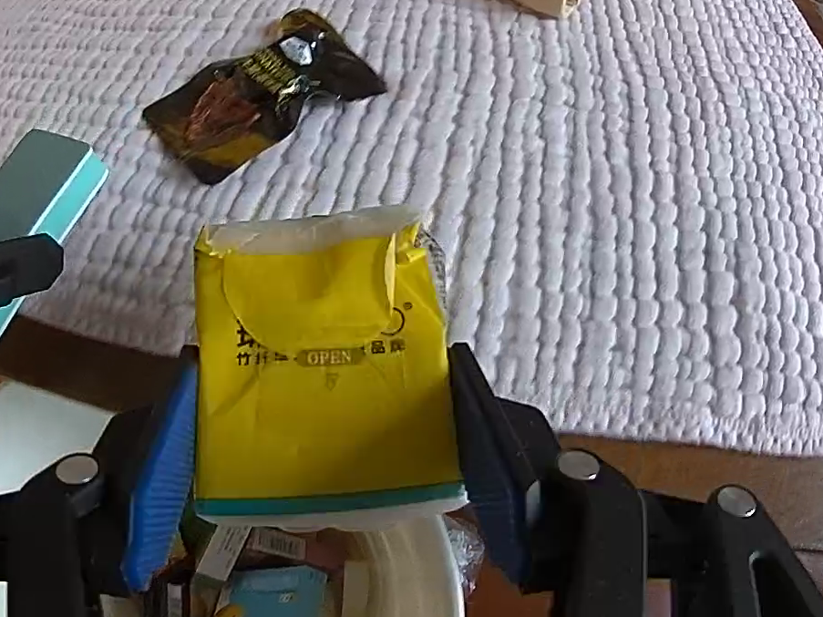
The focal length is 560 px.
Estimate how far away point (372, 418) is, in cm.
10.3
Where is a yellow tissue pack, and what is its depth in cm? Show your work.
Position in the image: (322, 327)
Edge pixels: (199, 375), (445, 351)
Apparent size = sqrt((445 - 199)**2 + (375 - 351)**2) = 247 px
Real size ~ 4.9 cm
Depth = focal length * real size / apparent size = 560 * 4.9 / 247 = 11.1 cm
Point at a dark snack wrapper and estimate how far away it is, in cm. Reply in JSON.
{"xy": [236, 108], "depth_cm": 22.3}
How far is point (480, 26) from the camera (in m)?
0.247
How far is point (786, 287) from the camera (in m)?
0.158
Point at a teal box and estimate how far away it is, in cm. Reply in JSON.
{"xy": [48, 179], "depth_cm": 16.8}
